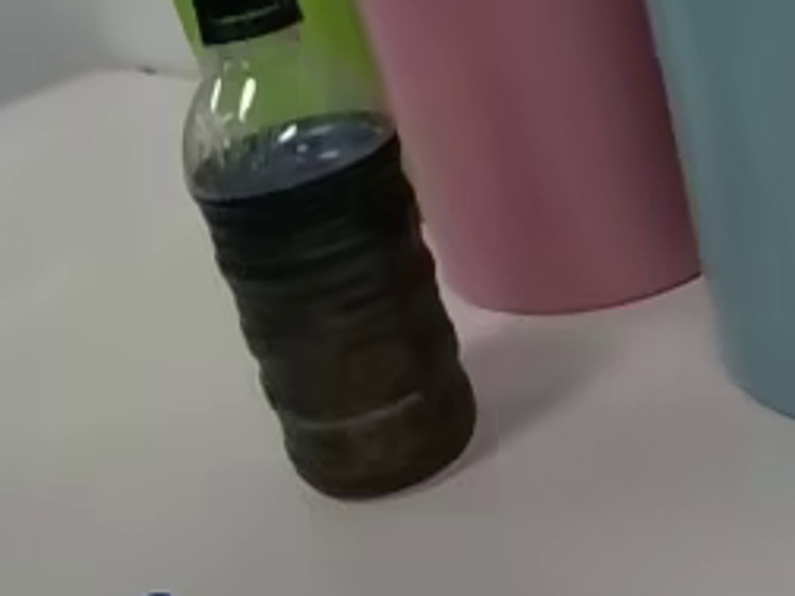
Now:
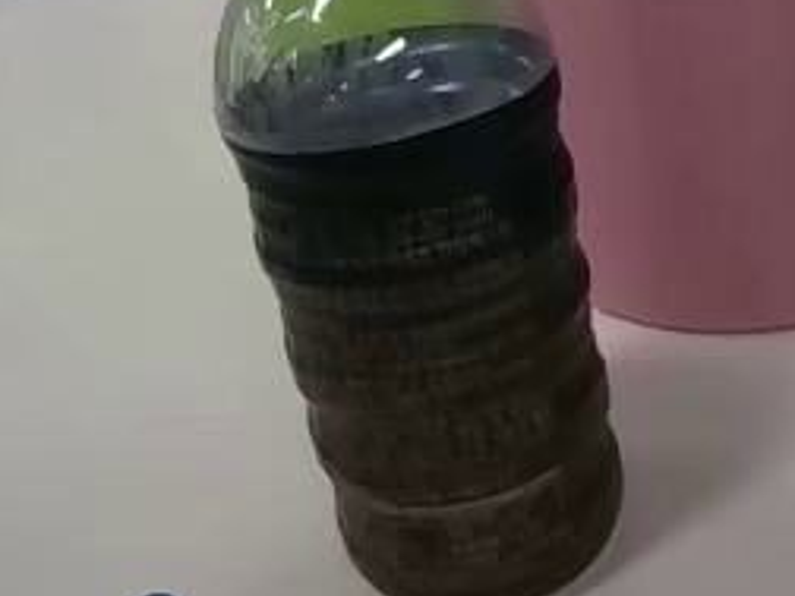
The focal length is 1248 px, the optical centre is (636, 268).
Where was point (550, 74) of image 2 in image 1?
[391, 138]
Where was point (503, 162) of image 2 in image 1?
[360, 196]
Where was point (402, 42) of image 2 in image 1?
[293, 129]
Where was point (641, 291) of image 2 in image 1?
[497, 287]
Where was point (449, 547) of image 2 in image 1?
[352, 447]
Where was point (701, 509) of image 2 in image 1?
[529, 424]
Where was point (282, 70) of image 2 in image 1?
[221, 151]
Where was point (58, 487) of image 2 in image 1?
[95, 448]
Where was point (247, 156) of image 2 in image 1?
[206, 203]
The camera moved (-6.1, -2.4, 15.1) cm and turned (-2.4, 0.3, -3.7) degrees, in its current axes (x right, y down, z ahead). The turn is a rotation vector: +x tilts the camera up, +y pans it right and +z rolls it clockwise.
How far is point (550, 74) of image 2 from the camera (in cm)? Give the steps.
Same point in image 1: (391, 138)
Lens distortion: small
With the camera's turn undone = (391, 138) rotated by (2.4, -0.3, 3.7) degrees = (393, 69)
Parallax in x = 393 - 550 = -157 px
Pixels from centre = 393 - 636 = -243 px
Depth = (focal length * move right - pixels from centre * move ahead) / parallax = (1248 * (-6.1) - (-243) * 15.1) / (-157) = (-7612.8 - (-3669.3)) / (-157) = -3943.5 / (-157) = 25.1 cm
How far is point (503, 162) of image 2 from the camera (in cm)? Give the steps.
Same point in image 1: (360, 196)
Lens distortion: small
With the camera's turn undone = (360, 196) rotated by (2.4, -0.3, 3.7) degrees = (359, 125)
Parallax in x = 359 - 503 = -144 px
Pixels from centre = 359 - 636 = -277 px
Depth = (focal length * move right - pixels from centre * move ahead) / parallax = (1248 * (-6.1) - (-277) * 15.1) / (-144) = (-7612.8 - (-4182.7)) / (-144) = -3430.1 / (-144) = 23.8 cm
